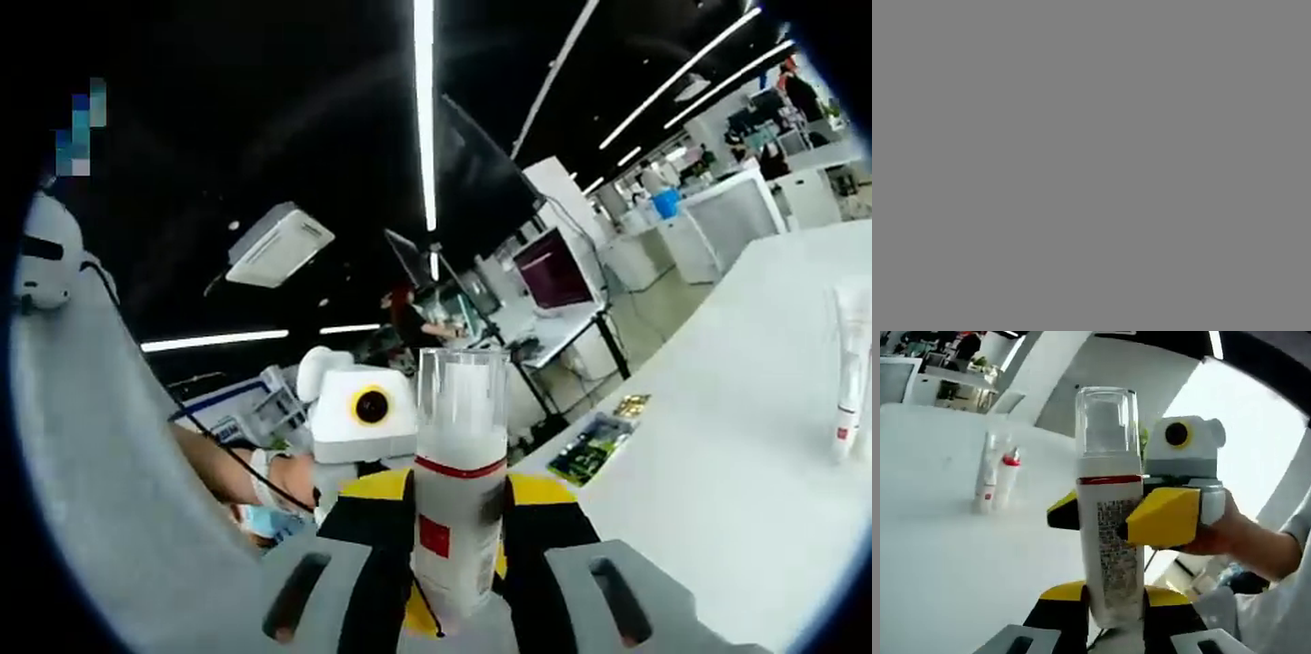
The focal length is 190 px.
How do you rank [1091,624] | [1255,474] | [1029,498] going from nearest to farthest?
[1091,624]
[1029,498]
[1255,474]

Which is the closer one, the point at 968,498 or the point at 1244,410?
the point at 968,498

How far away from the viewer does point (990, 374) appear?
380.1 cm

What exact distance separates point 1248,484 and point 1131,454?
8.015ft

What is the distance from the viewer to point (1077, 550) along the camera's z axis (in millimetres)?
444

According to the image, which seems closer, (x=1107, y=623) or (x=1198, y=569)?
(x=1107, y=623)

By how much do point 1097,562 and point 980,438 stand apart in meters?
0.801

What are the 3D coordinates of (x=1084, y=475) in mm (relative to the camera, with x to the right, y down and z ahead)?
(-5, -7, 83)

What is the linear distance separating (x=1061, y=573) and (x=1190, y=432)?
339 mm

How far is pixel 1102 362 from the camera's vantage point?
287.3 cm

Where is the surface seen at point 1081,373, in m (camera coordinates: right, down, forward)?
(-0.326, -2.233, 3.106)

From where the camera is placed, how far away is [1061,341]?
213.8cm

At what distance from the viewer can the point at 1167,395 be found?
7.554 ft

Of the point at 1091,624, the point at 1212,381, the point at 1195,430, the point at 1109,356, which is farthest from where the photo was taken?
the point at 1109,356

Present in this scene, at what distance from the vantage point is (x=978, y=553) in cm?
29.2

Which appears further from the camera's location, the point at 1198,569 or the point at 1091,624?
the point at 1198,569

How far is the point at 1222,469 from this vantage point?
195.3 cm

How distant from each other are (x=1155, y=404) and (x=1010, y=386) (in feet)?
6.739

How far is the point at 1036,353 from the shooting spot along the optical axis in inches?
81.52

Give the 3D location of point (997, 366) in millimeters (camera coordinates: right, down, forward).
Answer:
(-3015, -3696, 4199)

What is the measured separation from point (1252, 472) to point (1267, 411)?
0.877m

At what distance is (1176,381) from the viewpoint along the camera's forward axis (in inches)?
87.18

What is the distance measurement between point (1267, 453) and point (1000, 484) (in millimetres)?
2579
